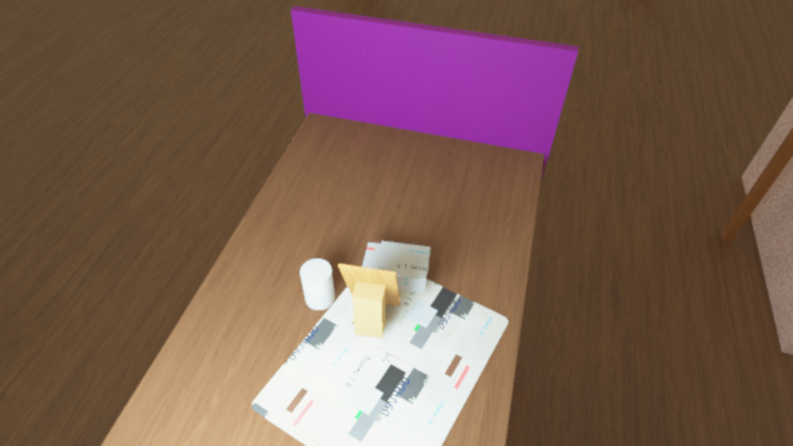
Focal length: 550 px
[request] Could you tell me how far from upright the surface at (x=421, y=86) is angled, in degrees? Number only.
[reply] 0
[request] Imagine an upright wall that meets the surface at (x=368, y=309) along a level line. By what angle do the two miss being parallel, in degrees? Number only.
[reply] 0
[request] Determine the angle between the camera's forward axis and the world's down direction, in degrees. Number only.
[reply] 42
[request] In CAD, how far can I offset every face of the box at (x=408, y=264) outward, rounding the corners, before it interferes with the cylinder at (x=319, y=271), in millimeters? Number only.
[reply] 55
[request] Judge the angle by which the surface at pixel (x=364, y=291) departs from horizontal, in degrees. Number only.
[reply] 1
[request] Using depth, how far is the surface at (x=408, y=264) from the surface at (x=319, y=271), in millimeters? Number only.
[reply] 169
